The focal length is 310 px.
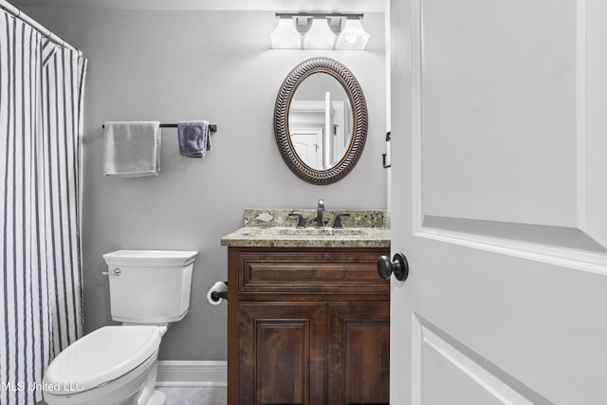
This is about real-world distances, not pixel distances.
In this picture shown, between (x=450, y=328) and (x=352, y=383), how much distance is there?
3.08 feet

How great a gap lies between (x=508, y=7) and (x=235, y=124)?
5.31 feet

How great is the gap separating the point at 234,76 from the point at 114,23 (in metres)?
0.79

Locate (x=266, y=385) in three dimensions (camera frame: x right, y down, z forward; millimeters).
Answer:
(-154, 752, 1261)

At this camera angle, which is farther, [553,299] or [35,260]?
[35,260]

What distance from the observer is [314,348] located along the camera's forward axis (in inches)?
50.0

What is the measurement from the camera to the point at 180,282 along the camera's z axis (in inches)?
65.2

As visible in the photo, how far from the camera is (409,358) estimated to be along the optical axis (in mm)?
652

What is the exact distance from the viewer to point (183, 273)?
168 centimetres

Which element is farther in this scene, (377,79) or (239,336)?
(377,79)

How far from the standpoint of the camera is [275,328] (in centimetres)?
127

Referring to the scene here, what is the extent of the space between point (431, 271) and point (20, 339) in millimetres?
1756

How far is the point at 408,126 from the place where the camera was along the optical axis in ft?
2.14

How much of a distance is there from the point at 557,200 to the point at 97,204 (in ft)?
7.02

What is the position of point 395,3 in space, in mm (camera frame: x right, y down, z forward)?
(220, -478, 736)

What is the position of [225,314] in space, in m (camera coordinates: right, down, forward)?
(-0.47, 0.68, 1.86)

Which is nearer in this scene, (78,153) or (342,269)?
(342,269)

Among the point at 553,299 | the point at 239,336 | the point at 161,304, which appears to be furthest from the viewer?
the point at 161,304

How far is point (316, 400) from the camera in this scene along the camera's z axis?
1275mm

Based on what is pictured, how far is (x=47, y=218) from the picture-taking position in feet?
5.10

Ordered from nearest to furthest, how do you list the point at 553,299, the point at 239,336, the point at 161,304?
the point at 553,299
the point at 239,336
the point at 161,304

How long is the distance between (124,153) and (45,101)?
1.39 ft

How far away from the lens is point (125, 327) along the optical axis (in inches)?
57.0
